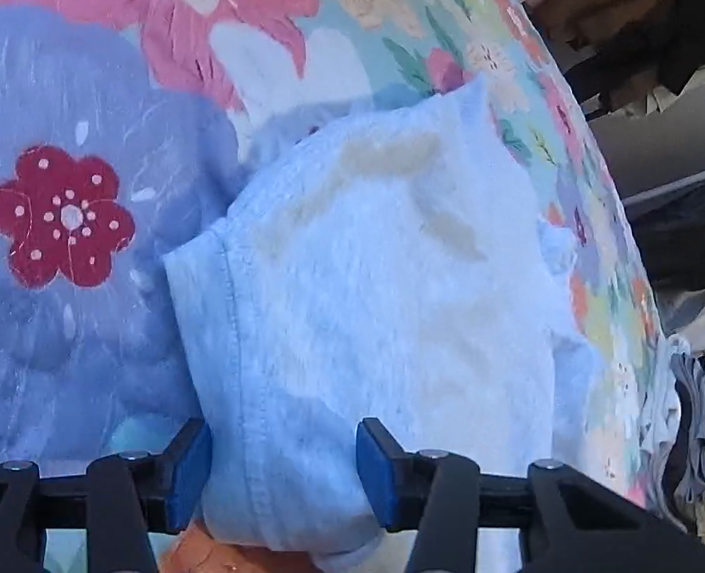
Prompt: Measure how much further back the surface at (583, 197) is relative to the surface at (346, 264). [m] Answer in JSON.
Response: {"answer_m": 0.480}

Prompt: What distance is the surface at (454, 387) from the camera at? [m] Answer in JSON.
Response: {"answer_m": 0.257}

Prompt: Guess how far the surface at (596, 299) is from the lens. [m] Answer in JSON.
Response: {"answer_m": 0.593}

